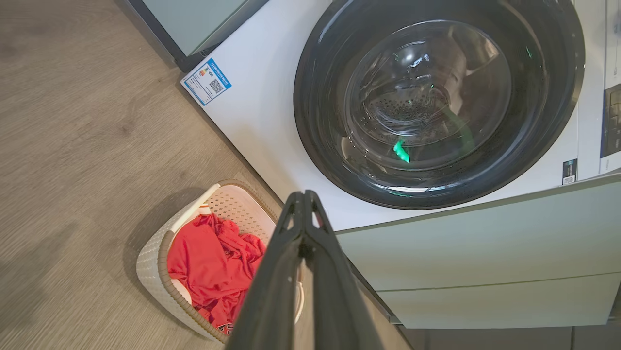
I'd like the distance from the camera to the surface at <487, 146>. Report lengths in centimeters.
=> 45.5 cm
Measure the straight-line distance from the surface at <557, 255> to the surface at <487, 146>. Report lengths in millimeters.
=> 477 mm
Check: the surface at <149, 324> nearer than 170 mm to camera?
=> no
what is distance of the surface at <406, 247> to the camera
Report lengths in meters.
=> 0.762 m
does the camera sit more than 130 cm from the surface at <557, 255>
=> no
